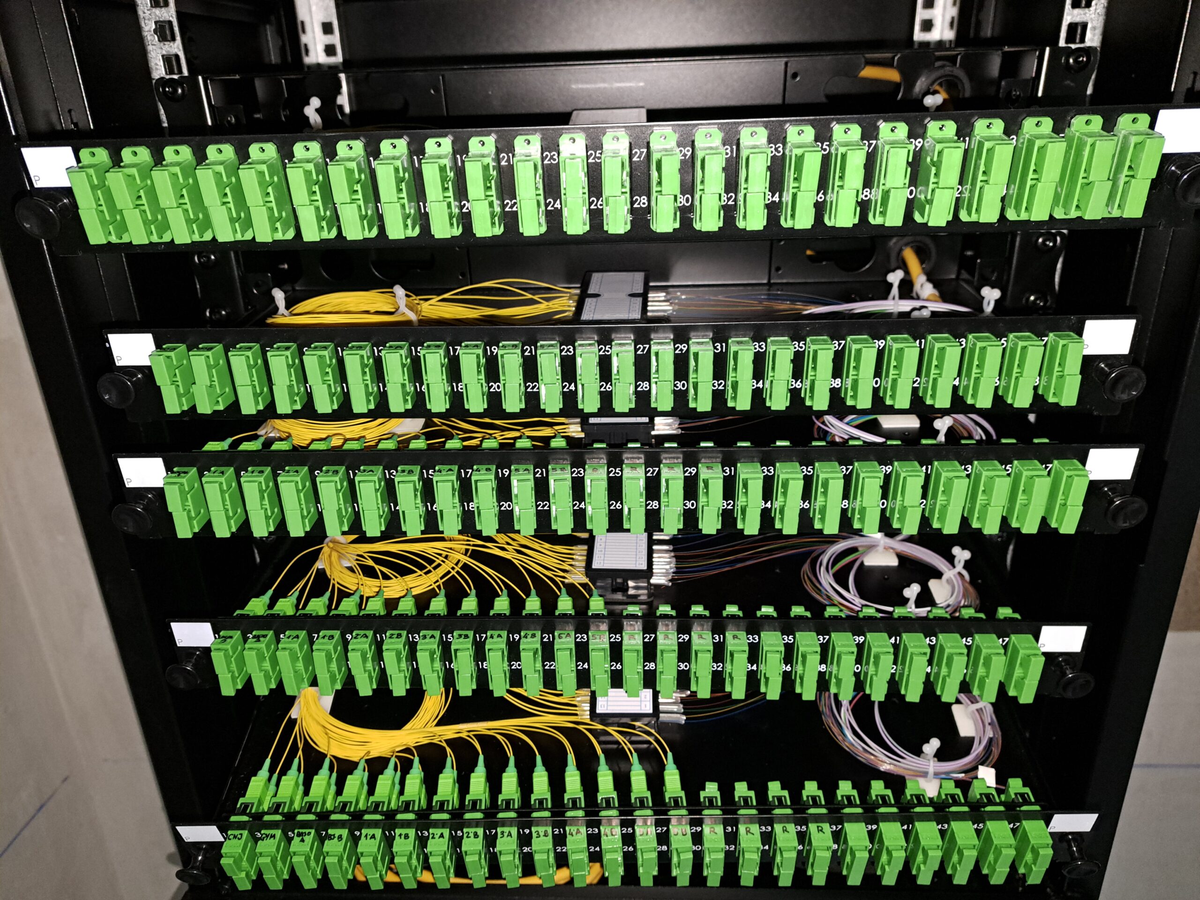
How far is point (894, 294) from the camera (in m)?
0.445
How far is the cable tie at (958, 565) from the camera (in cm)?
46.0
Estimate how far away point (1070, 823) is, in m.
0.386
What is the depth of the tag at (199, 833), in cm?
40.3
